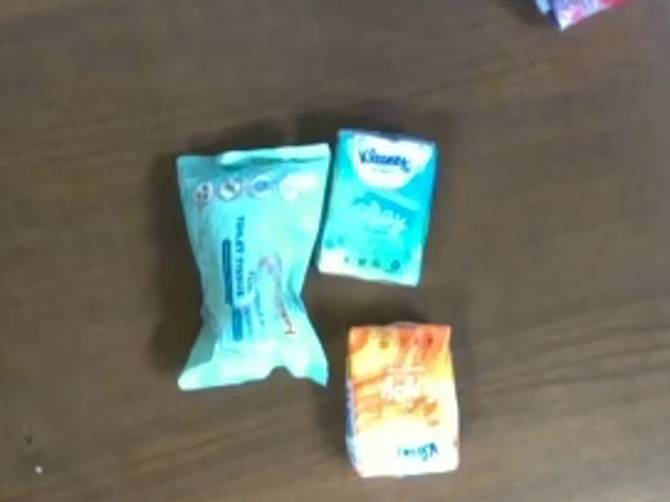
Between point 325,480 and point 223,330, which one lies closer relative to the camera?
point 223,330

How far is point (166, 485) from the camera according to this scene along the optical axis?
418 mm

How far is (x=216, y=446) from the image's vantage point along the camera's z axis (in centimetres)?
42.2

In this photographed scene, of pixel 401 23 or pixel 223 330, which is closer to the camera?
pixel 223 330

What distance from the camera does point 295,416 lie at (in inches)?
16.72

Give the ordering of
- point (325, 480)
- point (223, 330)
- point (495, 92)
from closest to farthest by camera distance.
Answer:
point (223, 330) < point (325, 480) < point (495, 92)

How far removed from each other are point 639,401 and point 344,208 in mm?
193

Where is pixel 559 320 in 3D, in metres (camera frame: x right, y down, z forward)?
(0.124, 0.038, 0.436)

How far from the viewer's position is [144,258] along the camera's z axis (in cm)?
43.4

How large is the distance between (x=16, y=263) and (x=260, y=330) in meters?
0.14

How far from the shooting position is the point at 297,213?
1.323 feet

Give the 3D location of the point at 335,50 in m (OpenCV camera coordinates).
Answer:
(0.000, -0.111, 0.453)

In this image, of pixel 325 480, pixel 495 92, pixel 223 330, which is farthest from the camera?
pixel 495 92

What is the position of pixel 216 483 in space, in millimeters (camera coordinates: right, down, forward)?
(-62, 122, 419)

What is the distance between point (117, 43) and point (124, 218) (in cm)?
9.8

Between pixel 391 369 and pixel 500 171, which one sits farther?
pixel 500 171

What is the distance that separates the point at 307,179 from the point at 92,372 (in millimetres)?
153

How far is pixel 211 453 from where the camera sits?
0.42m

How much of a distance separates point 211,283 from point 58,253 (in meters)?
0.10

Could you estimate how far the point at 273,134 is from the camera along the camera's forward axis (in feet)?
1.46

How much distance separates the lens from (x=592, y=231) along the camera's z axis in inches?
17.43

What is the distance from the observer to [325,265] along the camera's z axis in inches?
16.08

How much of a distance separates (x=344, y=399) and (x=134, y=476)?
0.12 m
